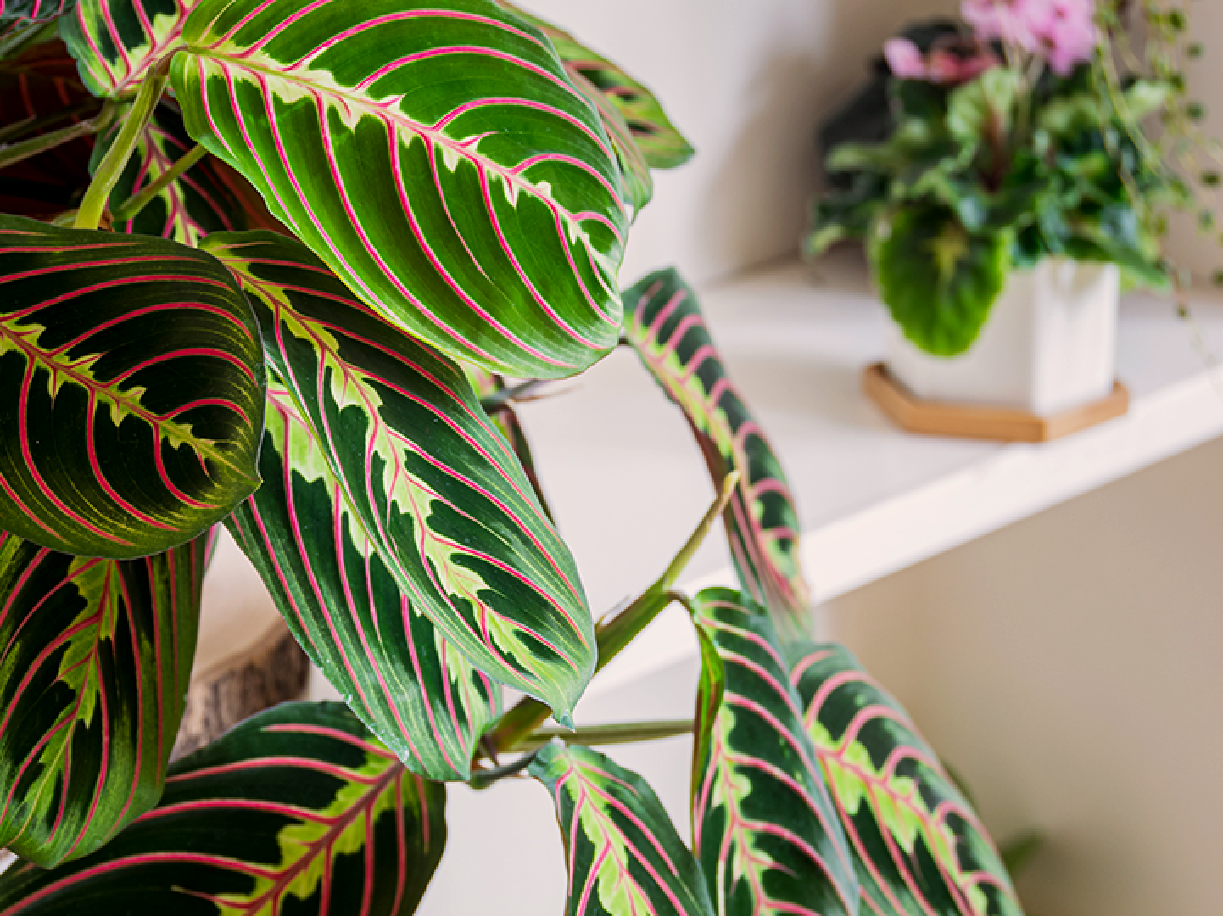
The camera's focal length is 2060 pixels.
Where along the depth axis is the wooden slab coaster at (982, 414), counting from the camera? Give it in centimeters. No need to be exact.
around 84 centimetres

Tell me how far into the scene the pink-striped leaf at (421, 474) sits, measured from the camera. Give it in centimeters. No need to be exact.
around 51 centimetres

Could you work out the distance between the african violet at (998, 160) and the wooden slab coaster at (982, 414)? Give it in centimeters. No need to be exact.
around 12 centimetres

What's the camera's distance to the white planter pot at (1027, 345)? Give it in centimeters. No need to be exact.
around 84 centimetres

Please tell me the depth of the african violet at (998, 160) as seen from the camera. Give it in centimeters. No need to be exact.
around 89 centimetres

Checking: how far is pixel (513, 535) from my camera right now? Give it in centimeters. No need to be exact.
around 51 centimetres

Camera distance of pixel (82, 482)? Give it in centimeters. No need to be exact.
around 49 centimetres

